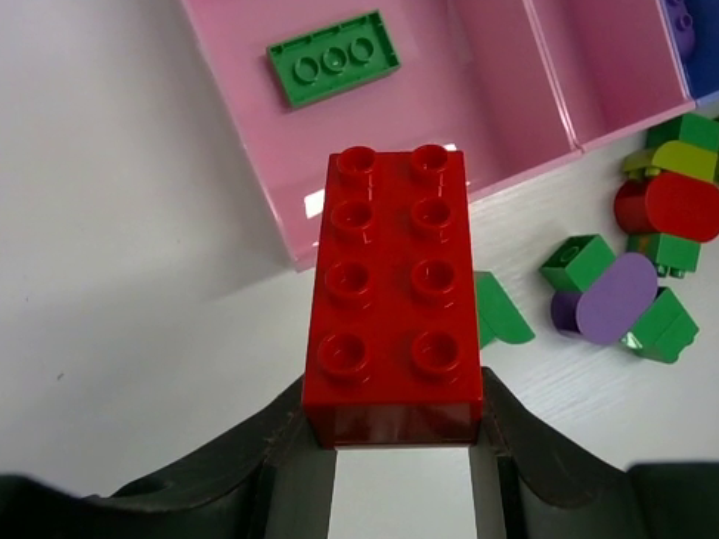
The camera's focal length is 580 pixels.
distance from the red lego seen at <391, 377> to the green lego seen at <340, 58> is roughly 253 mm
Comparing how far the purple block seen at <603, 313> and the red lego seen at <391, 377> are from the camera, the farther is the purple block.
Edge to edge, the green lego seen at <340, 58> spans 32 mm.
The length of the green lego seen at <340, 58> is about 63 mm.
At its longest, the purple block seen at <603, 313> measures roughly 67 mm.
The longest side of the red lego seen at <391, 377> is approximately 65 mm.
